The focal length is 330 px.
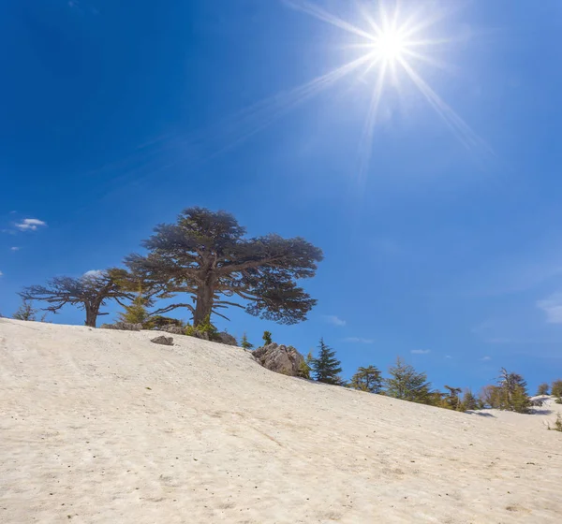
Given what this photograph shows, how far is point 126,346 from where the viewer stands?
1370cm

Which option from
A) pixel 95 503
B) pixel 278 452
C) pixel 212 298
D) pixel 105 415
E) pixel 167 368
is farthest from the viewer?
pixel 212 298

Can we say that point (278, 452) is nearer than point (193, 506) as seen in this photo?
No

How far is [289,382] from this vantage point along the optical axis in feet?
45.8

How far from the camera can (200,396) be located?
9500 millimetres

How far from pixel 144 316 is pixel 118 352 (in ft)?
31.7

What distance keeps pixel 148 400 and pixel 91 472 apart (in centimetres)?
426

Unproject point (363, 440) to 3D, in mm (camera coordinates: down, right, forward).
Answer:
(3751, 1743, 6906)

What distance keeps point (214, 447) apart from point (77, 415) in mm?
3079

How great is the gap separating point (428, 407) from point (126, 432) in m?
12.1

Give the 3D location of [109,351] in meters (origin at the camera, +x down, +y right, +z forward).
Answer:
(3.41, -6.56, 12.53)

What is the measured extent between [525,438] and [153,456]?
994 cm

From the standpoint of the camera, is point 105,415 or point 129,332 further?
point 129,332

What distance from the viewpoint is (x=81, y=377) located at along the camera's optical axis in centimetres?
933

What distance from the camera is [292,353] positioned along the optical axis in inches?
678

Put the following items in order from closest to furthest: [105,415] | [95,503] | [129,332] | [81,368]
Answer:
[95,503]
[105,415]
[81,368]
[129,332]

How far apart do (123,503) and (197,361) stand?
10477 millimetres

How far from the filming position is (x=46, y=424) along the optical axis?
5922 mm

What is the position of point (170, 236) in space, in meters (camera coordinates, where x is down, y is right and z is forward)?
(-1.93, -8.34, 24.67)

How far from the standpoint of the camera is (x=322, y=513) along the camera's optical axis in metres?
3.54

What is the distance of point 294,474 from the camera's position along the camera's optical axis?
4.69 meters

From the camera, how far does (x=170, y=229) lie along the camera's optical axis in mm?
24547

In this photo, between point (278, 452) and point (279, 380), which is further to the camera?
point (279, 380)
